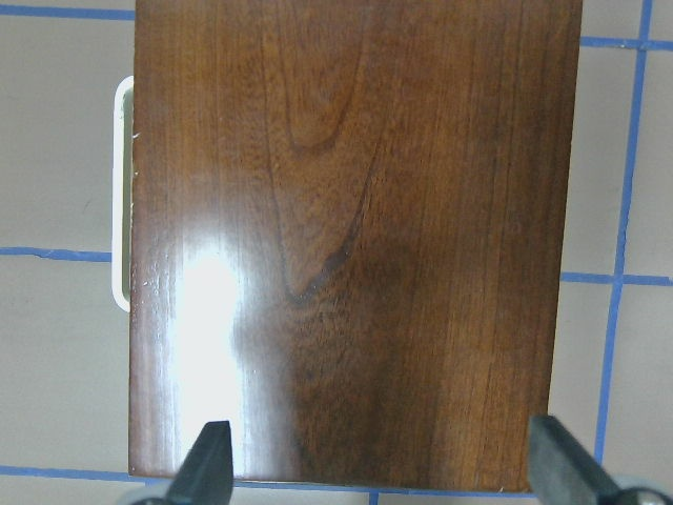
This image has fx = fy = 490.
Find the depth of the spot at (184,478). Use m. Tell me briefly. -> The camera is separated from the spot at (184,478) by 0.11 meters.
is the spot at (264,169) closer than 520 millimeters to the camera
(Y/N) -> Y.
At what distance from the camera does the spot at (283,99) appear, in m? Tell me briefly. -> Looking through the camera, the spot at (283,99) is about 0.28 meters away.
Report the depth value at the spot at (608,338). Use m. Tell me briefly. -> Relative to the camera, the spot at (608,338) sits at a depth of 0.52 meters.
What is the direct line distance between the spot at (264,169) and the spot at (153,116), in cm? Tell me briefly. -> The spot at (264,169) and the spot at (153,116) are 7 centimeters apart.
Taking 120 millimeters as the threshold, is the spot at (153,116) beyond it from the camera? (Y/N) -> Y.
